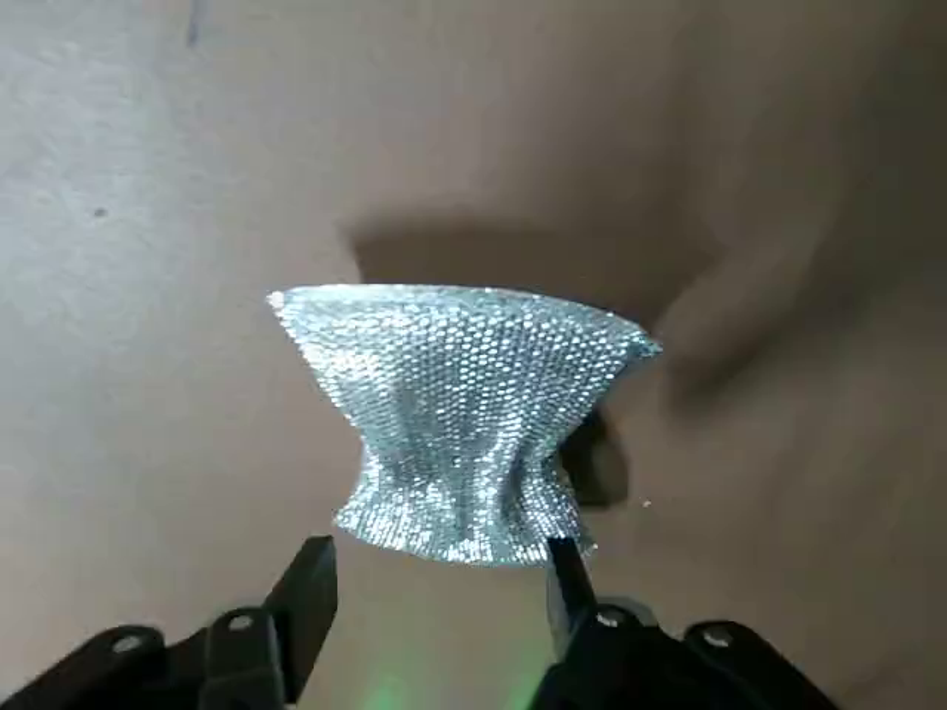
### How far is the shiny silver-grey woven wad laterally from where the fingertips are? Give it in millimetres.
right 6 mm

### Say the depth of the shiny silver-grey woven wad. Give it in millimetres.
around 147 mm

